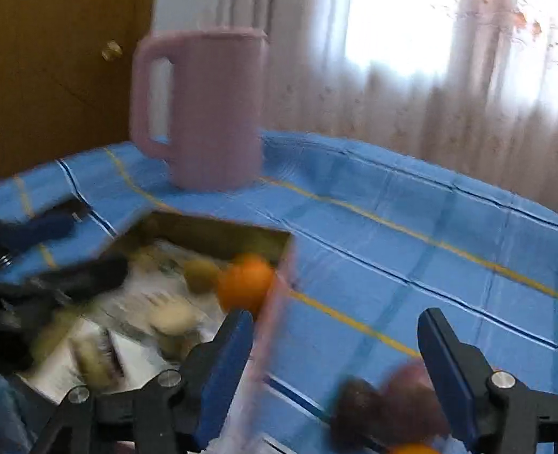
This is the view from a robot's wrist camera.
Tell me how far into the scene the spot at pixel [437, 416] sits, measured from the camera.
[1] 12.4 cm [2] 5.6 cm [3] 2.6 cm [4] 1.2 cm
[1]
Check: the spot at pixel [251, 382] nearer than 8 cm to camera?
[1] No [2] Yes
[1]
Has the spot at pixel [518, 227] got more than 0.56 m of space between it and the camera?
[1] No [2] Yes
[1]
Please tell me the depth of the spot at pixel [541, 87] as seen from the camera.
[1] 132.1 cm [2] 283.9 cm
[1]
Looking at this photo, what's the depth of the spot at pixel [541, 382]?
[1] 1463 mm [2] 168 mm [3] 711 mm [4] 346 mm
[2]
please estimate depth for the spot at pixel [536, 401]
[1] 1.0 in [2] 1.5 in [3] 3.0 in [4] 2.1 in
[4]
